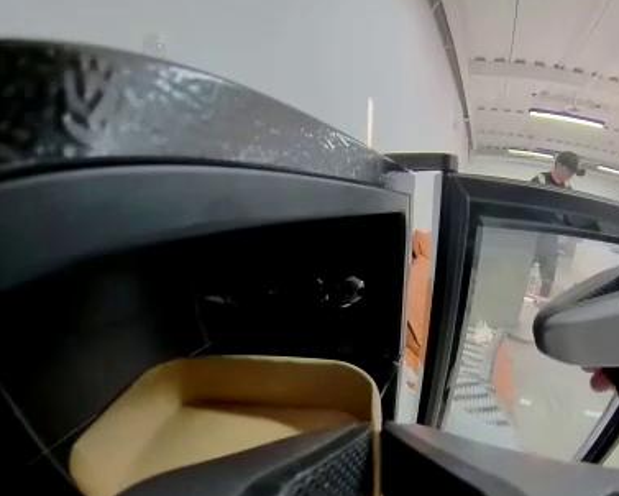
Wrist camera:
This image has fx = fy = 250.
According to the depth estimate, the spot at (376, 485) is 7.2 cm from the camera.
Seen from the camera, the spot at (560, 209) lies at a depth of 15.0 cm.
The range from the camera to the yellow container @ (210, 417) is 14.9 cm.
